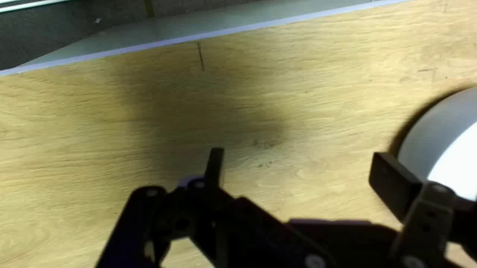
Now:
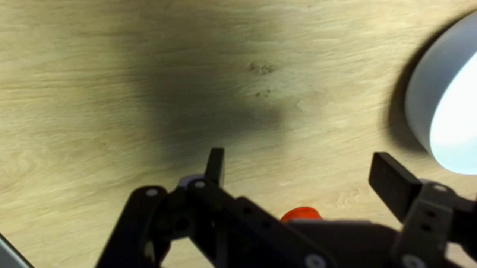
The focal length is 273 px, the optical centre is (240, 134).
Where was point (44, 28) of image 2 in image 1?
[70, 117]
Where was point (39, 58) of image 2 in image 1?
[62, 142]
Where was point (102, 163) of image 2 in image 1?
hidden
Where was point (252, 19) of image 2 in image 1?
[255, 104]
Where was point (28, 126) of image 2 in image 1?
[47, 199]
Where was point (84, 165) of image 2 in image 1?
[96, 232]
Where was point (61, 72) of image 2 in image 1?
[81, 153]
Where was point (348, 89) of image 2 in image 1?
[343, 158]
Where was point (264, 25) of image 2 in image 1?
[266, 109]
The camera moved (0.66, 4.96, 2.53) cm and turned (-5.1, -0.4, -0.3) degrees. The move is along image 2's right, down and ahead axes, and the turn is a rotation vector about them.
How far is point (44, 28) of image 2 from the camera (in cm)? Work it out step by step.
Same point in image 1: (70, 117)
Lens distortion: small
Without the rotation = (70, 117) rotated by (5.1, 0.4, 0.3) degrees = (71, 92)
Disparity in y = 92 - 28 = 64 px
Pixels from centre = 92 - 134 = -42 px
Depth = (focal length * move down - pixels from centre * move ahead) / disparity = (273 * 4.96 - (-42) * 2.53) / 64 = (1354.08 - (-106.26)) / 64 = 1460.34 / 64 = 22.8 cm
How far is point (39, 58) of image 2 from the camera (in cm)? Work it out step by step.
Same point in image 1: (62, 142)
Lens distortion: small
Without the rotation = (62, 142) rotated by (5.1, 0.4, 0.3) degrees = (64, 117)
Disparity in y = 117 - 58 = 59 px
Pixels from centre = 117 - 134 = -17 px
Depth = (focal length * move down - pixels from centre * move ahead) / disparity = (273 * 4.96 - (-17) * 2.53) / 59 = (1354.08 - (-43.01)) / 59 = 1397.09 / 59 = 23.7 cm
